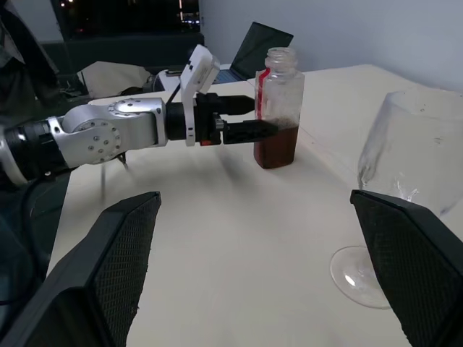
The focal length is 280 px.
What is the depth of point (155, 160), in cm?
41.1
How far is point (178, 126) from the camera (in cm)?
33.8
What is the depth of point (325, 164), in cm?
40.1
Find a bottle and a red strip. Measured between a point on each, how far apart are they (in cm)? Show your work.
Bottle: at (280, 82), depth: about 31.8 cm
Red strip: at (265, 72), depth: about 32.3 cm
Difference in the image plane: about 2.0 cm
Depth difference = 32.3 - 31.8 = 0.5 cm
Distance = sqrt(difference in the image plane^2 + depth difference^2) = sqrt(2.0^2 + 0.5^2) = 2.1 cm
